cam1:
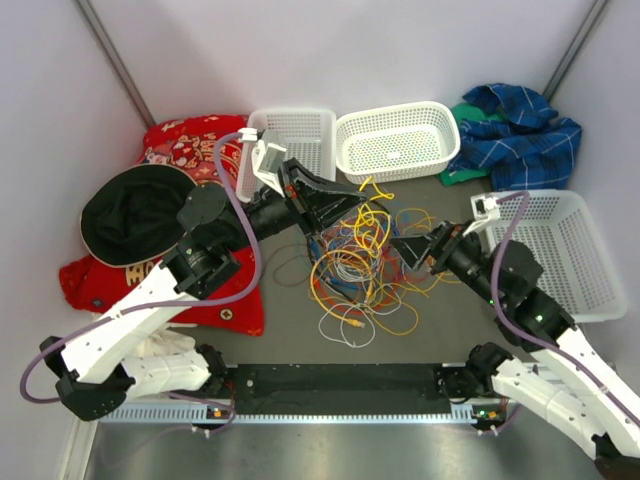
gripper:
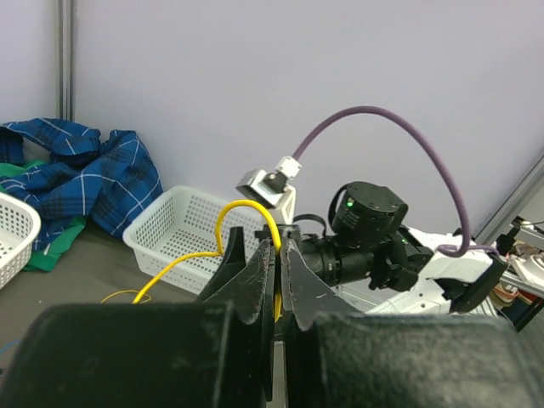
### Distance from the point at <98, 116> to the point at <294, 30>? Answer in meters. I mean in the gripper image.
0.526 meters

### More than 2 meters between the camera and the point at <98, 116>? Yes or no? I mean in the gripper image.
no

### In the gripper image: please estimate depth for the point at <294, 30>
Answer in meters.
0.643 meters

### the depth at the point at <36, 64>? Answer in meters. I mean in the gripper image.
0.703 meters

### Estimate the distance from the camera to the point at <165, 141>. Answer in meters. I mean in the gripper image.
0.817 meters

